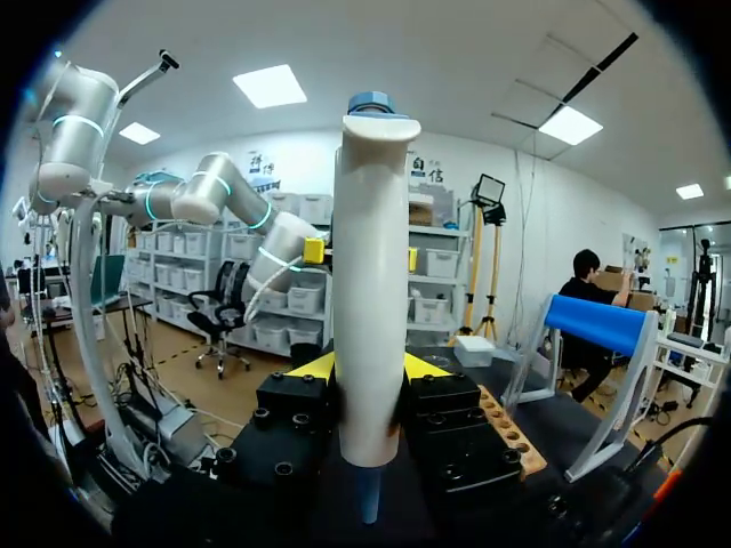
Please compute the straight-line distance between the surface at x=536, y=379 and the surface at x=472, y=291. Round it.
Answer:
approx. 139 cm
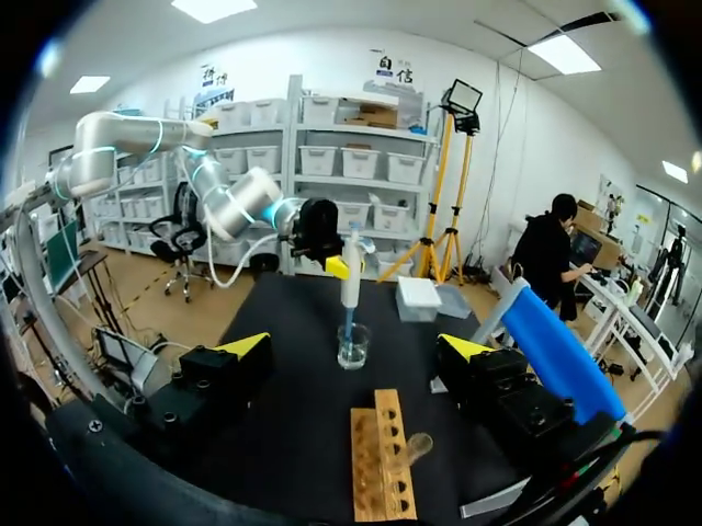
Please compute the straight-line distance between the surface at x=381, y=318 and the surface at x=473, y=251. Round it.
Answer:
approx. 232 cm
